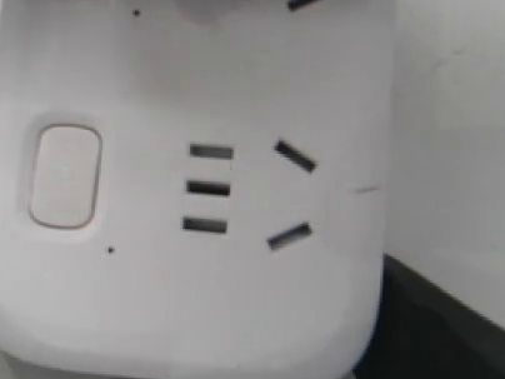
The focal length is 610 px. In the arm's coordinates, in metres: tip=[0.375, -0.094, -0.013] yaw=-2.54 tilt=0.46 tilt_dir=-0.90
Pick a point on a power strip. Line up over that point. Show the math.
Power strip: at (183, 303)
Going straight down, the gripper lands at: (176, 326)
Offset right in the picture ≈ 0.001 m
Offset up in the picture ≈ 0.007 m
Picture right, in the arm's axes = (cos(yaw), sin(yaw)) = (cos(-2.54), sin(-2.54)) = (-0.824, -0.566)
Picture up, in the arm's axes = (-sin(yaw), cos(yaw)) = (0.566, -0.824)
Move = offset right × picture right + offset up × picture up = 0.001 × (-0.824, -0.566) + 0.007 × (0.566, -0.824) = (0.003, -0.006) m
Goal = tip + move = (0.375, -0.094) + (0.003, -0.006) = (0.378, -0.100) m
Length of the move = √(0.003² + (-0.006)²) = 0.007 m
Lined up already (within 0.02 m)? 0.007 < 0.02, so yes
